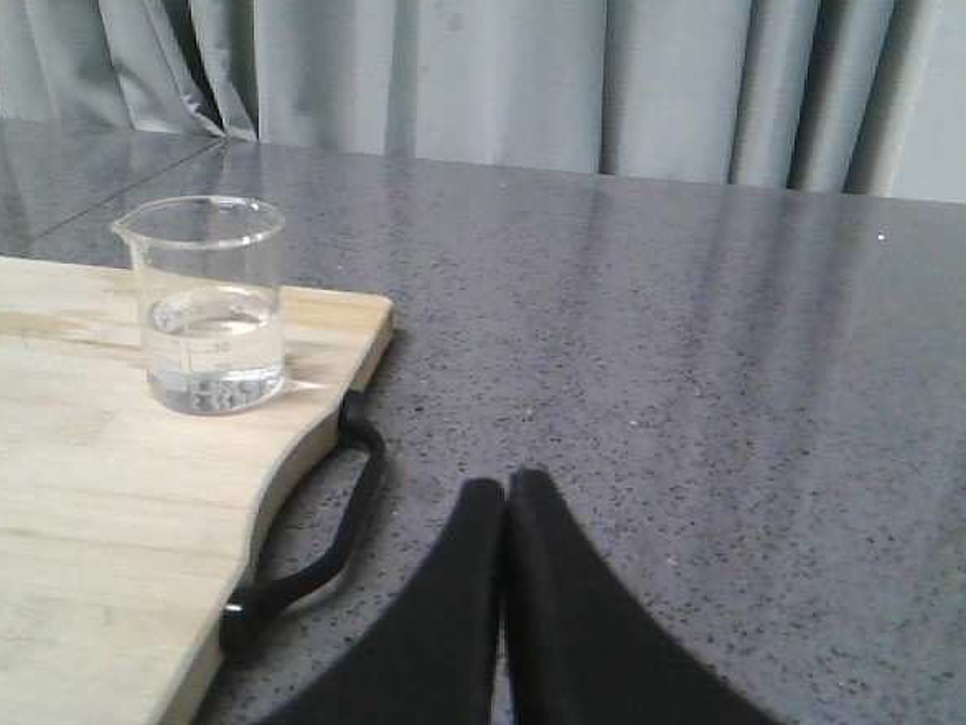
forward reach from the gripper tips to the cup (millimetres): 140
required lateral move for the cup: left
